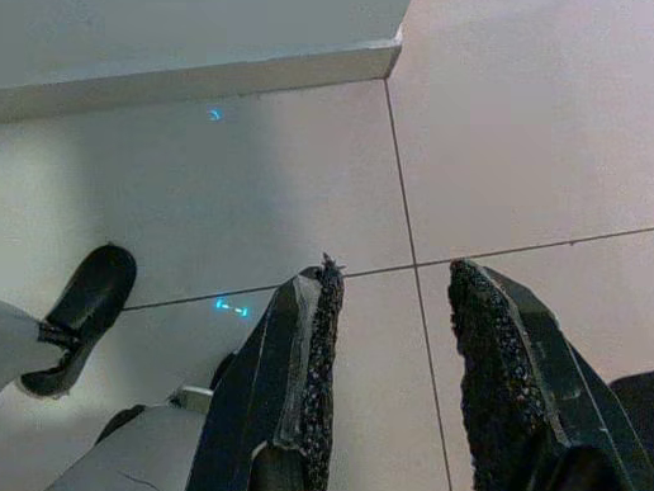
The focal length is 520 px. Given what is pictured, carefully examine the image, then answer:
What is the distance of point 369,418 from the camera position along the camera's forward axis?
0.686m

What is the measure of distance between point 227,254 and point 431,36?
427 millimetres

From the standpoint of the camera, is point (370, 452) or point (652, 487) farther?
point (370, 452)

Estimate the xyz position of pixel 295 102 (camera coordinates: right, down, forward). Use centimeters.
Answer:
(-4.2, -19.7, 70.3)

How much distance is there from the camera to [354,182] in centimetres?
70.8

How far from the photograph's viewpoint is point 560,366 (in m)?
0.076

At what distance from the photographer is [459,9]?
2.432 feet

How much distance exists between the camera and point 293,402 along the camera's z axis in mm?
75

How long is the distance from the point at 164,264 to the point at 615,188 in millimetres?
644

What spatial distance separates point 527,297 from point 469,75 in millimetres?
706

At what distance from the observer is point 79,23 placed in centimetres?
49.3

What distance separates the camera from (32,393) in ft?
2.159

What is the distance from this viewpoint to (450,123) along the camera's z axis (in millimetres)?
716

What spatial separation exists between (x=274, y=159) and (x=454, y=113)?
26.2cm

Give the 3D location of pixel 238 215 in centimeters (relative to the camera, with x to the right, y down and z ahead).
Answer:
(-11.8, -4.2, 69.9)

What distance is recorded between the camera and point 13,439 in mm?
650

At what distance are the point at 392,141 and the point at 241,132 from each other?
20.9 cm

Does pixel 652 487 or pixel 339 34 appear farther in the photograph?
pixel 339 34

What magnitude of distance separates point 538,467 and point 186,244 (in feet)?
2.154

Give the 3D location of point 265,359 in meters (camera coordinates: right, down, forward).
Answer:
(-0.009, 0.018, 0.081)
